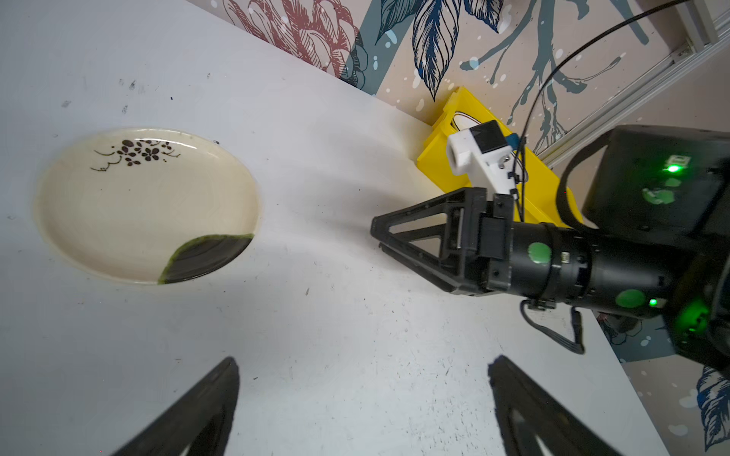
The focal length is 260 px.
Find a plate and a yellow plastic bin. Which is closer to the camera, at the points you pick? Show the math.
Plate: at (145, 208), depth ≈ 22.6 cm
Yellow plastic bin: at (546, 181), depth ≈ 61.9 cm
Compare the depths: 22.6 < 61.9
Closer to the camera: plate
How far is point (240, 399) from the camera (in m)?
0.194
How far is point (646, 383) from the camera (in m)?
0.536
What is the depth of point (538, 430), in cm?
7.1
